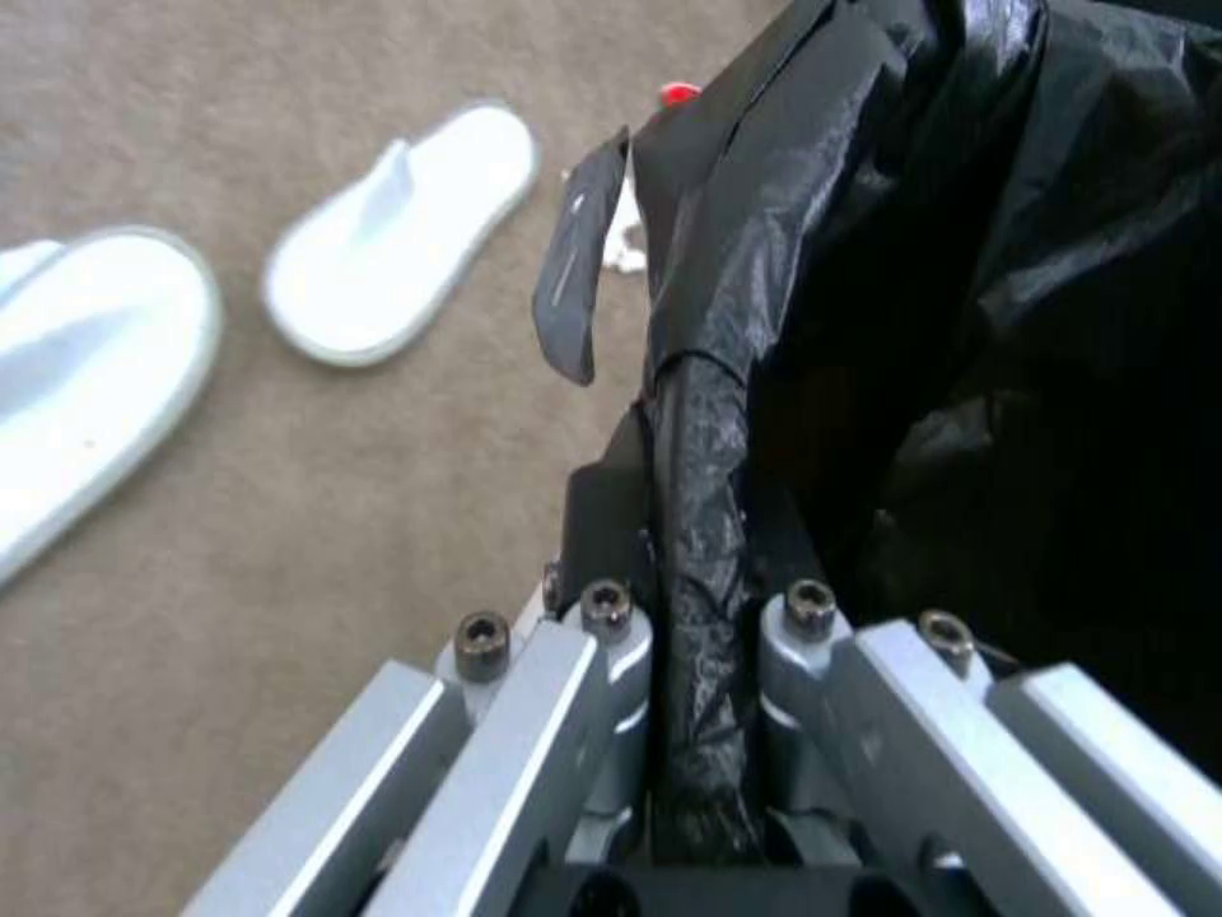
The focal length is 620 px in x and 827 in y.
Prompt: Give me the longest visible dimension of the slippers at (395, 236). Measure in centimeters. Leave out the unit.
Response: 26.1

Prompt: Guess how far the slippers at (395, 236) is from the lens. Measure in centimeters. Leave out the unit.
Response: 45.8

